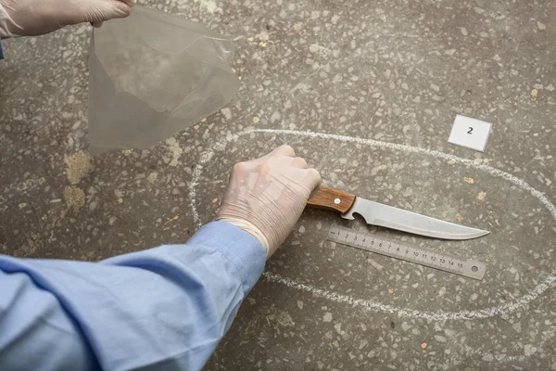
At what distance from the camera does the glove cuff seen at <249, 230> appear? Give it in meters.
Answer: about 0.789 m
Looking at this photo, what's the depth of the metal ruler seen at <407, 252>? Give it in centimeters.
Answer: about 87.8 cm
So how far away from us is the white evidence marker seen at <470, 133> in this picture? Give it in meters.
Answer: about 0.898 m
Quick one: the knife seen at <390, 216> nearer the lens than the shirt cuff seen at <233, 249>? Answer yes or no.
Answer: no
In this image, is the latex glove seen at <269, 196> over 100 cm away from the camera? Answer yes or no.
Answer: no
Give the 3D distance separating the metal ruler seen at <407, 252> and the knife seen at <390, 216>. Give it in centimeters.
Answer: about 4.5 cm
